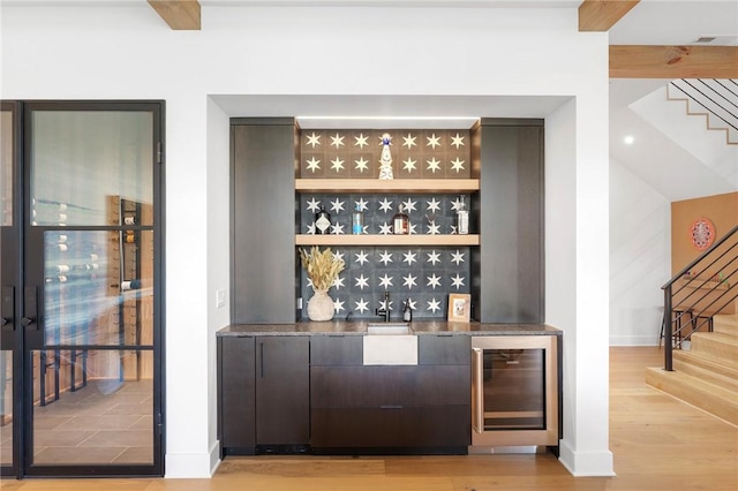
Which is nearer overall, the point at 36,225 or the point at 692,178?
the point at 36,225

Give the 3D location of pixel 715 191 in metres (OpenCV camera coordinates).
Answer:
(4.54, -0.70, 5.90)

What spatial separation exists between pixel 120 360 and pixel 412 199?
242cm

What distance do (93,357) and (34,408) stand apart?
1.65ft

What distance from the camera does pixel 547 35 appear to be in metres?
2.86

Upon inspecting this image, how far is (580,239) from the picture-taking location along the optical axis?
9.48 feet

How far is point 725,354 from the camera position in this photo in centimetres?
452

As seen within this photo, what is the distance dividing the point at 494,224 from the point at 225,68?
215 cm

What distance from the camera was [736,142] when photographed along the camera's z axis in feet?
18.2

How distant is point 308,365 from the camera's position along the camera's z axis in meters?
3.06

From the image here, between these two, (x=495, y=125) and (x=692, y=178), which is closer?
(x=495, y=125)

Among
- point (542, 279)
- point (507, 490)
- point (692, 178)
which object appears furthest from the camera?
point (692, 178)

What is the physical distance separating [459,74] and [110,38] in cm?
222

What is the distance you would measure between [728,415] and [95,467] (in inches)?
190

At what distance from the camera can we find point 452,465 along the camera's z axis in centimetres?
298

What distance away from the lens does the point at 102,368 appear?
2840 millimetres

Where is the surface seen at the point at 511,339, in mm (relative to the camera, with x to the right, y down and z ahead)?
(971, 641, 3070)

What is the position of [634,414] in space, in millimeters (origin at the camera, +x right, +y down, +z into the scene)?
(2304, 1465, 3904)

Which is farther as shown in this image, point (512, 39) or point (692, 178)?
point (692, 178)

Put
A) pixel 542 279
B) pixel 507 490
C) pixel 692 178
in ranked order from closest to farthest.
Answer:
pixel 507 490 < pixel 542 279 < pixel 692 178

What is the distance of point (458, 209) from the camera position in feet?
12.4

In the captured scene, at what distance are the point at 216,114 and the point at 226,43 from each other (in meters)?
0.47

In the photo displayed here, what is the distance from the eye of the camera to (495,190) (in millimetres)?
3393
